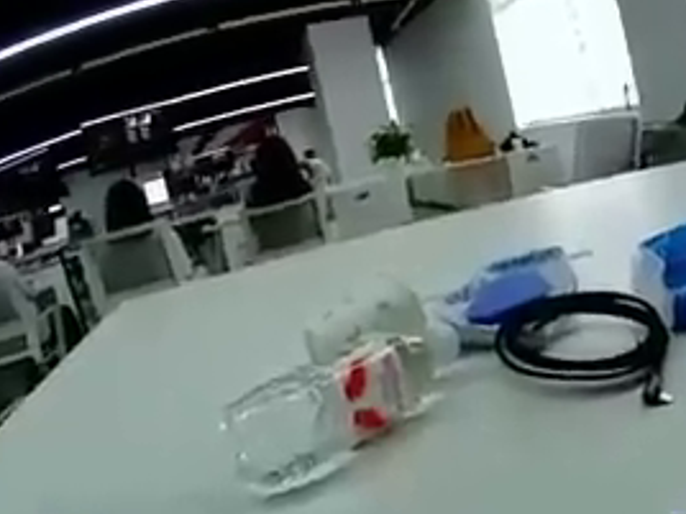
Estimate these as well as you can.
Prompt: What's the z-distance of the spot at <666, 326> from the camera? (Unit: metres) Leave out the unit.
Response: 0.373

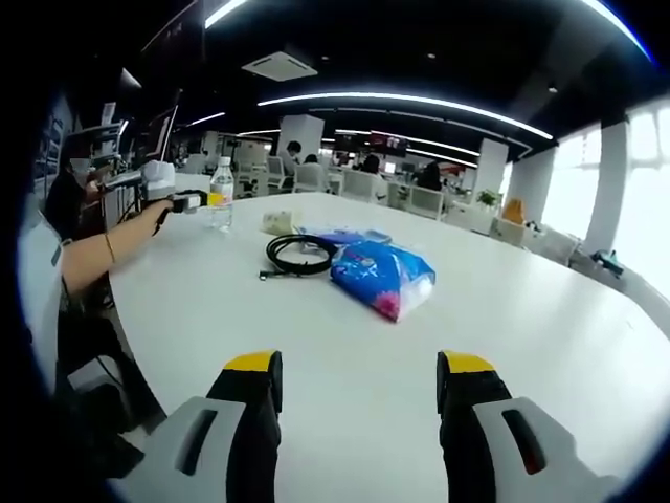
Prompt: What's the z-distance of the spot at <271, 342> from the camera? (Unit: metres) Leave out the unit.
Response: 0.216

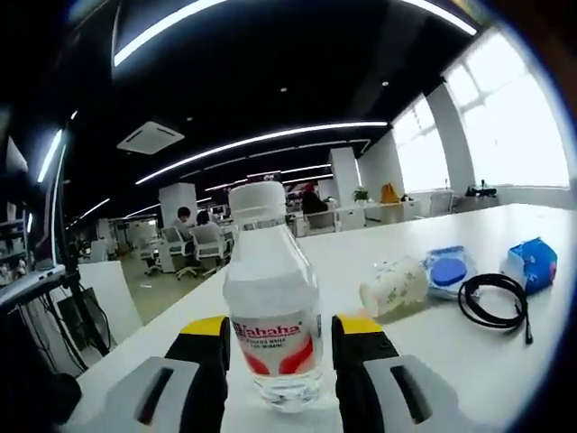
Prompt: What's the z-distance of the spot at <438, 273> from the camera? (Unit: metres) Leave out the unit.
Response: 0.263

